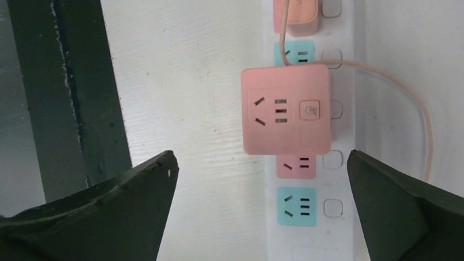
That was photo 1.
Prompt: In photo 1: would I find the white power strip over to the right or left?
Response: right

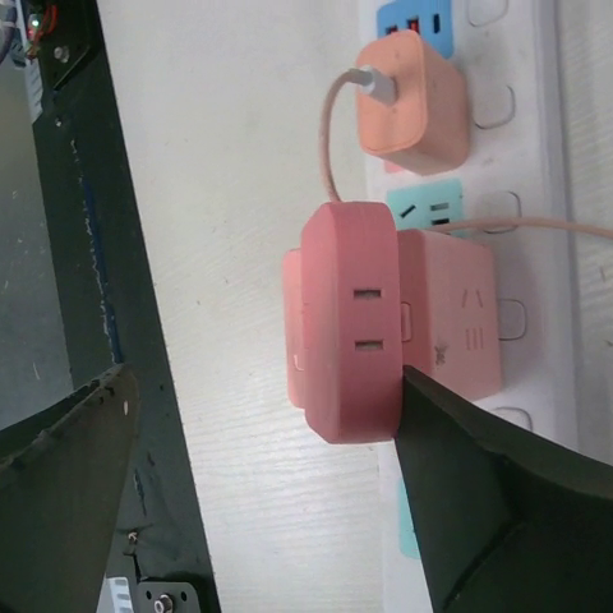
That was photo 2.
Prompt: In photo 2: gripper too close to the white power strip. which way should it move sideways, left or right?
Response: left

